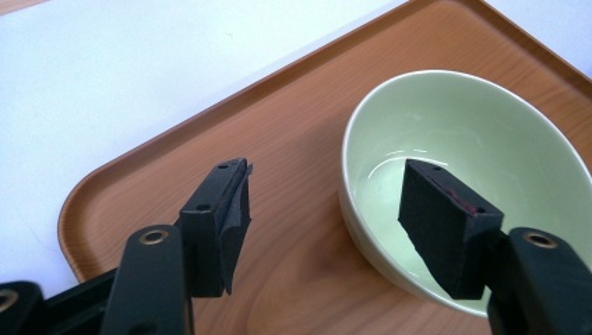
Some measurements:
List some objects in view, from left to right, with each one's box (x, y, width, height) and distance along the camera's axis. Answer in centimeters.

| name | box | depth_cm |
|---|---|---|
| brown wooden tray | [59, 0, 533, 334] | 17.2 |
| light green bowl | [339, 70, 253, 247] | 17.7 |

